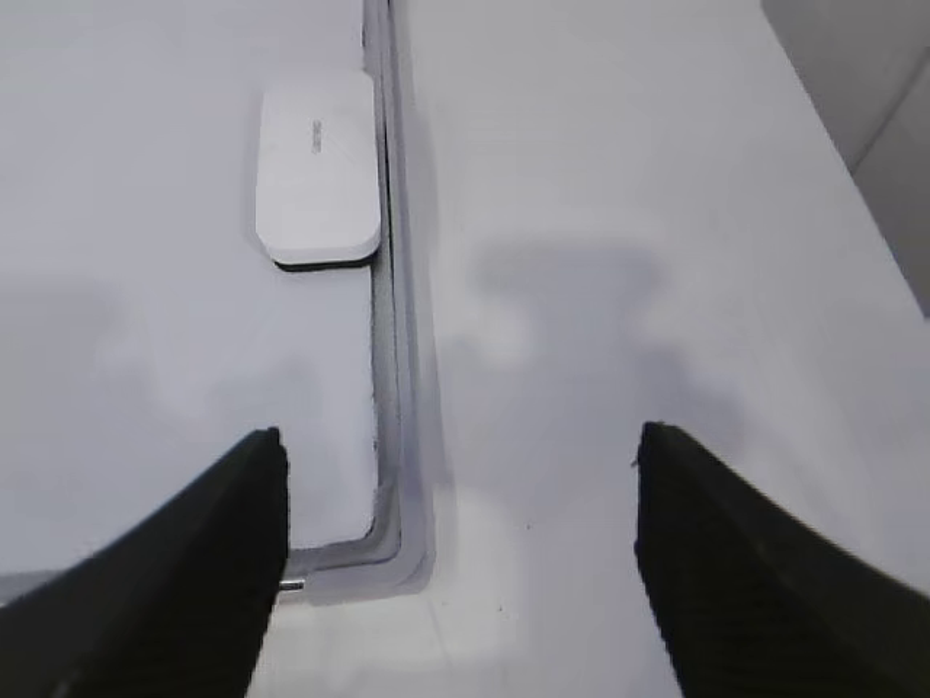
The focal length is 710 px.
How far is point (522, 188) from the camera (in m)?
0.422
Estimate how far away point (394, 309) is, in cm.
36.1
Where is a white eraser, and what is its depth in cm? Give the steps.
Pixel: (317, 199)
Endpoints: (259, 168), (377, 168)
Size in the image = 377 - 259 = 118 px
True size: about 6.2 cm
Depth = focal length * true size / size in the image = 710 * 6.2 / 118 = 37.3 cm
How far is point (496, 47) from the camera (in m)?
0.492
